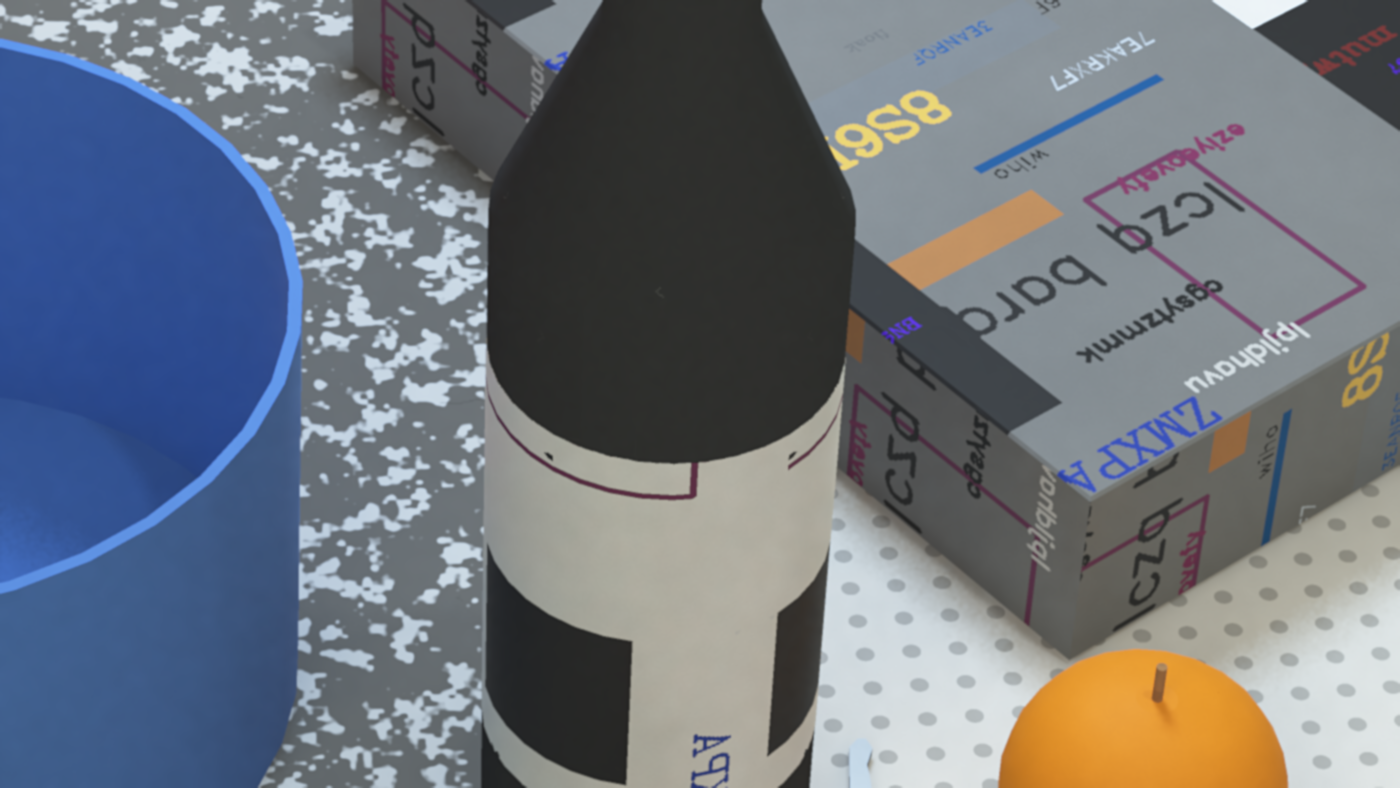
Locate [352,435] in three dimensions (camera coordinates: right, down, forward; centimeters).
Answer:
(-8.8, 1.1, 116.8)

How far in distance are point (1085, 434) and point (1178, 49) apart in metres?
0.15

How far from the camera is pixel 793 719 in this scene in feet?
3.34

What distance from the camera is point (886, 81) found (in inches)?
47.10

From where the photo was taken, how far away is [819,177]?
3.054 ft

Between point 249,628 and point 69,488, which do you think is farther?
point 69,488

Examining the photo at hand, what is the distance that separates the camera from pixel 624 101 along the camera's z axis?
2.978 ft

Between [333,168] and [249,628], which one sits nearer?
[249,628]

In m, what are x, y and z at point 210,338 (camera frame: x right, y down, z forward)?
(-0.118, -0.013, 1.112)

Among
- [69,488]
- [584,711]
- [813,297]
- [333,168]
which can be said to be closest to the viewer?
[813,297]

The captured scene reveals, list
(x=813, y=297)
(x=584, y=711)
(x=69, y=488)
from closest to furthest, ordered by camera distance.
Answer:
(x=813, y=297)
(x=584, y=711)
(x=69, y=488)

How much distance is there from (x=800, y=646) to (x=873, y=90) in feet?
0.76

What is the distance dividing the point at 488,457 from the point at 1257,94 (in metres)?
0.30

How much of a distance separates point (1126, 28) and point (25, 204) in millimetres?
297

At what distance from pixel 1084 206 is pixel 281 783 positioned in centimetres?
25.4

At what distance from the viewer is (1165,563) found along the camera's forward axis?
112.2 cm

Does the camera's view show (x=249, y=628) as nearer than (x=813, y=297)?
No

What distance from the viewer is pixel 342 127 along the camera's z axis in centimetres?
126.0

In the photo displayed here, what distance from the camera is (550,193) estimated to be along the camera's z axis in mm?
923

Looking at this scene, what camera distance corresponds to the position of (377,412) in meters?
1.18

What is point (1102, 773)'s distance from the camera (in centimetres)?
101.7

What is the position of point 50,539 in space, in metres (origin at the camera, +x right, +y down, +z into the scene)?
(-0.159, 0.036, 1.129)
